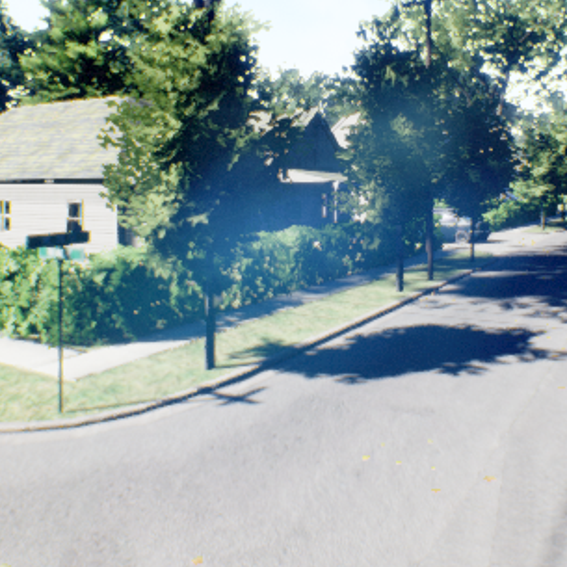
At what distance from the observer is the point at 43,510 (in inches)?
263

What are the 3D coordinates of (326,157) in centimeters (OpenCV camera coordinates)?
(290, -838, 3794)

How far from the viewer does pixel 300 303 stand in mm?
15855

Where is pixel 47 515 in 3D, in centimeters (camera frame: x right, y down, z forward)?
(-225, 217, 657)

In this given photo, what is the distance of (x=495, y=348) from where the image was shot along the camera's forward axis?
38.2 feet

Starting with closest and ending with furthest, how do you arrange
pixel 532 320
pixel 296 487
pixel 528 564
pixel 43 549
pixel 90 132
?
pixel 528 564
pixel 43 549
pixel 296 487
pixel 532 320
pixel 90 132

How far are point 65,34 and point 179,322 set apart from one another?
5811 centimetres

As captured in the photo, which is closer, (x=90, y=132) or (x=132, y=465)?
(x=132, y=465)

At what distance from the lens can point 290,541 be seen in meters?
5.91

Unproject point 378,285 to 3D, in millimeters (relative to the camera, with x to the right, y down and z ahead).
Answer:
(2964, -45, 18236)

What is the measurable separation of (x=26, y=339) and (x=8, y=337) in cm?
49

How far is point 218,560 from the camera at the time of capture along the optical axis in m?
5.71

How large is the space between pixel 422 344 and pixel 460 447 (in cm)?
462

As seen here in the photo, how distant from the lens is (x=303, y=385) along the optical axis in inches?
395

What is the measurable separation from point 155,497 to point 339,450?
7.14 feet

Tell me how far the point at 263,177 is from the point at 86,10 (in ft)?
198

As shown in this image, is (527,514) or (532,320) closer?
(527,514)

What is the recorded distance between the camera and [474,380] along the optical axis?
994 centimetres

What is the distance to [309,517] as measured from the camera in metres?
6.27

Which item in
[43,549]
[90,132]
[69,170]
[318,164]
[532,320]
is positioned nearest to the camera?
[43,549]

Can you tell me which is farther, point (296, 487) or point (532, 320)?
point (532, 320)

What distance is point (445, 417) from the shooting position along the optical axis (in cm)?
852

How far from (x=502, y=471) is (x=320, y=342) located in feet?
19.2
